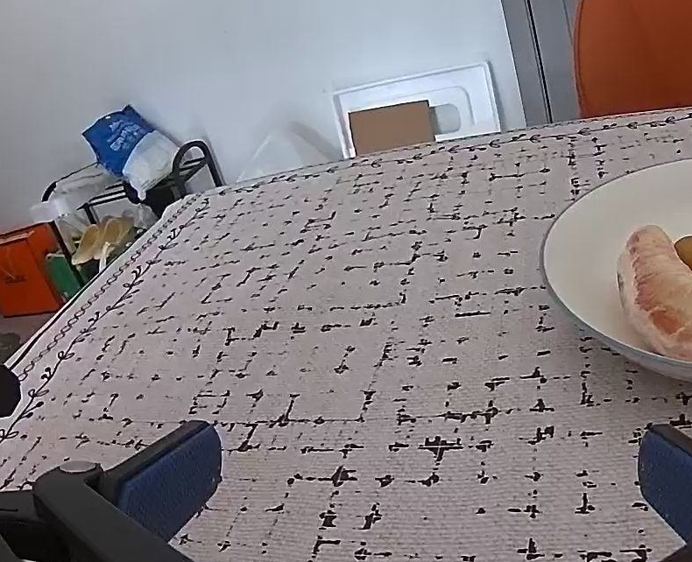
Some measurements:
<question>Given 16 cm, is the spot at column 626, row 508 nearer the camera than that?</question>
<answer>Nope.</answer>
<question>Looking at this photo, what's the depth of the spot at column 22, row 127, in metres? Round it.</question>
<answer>2.25 m.</answer>
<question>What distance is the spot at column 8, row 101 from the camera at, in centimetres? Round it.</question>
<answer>221 cm.</answer>
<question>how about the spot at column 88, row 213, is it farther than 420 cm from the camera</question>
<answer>Nope.</answer>
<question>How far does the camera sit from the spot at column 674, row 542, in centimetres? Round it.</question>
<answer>20 cm.</answer>
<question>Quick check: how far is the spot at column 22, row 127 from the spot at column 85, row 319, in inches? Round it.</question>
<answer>83 in.</answer>
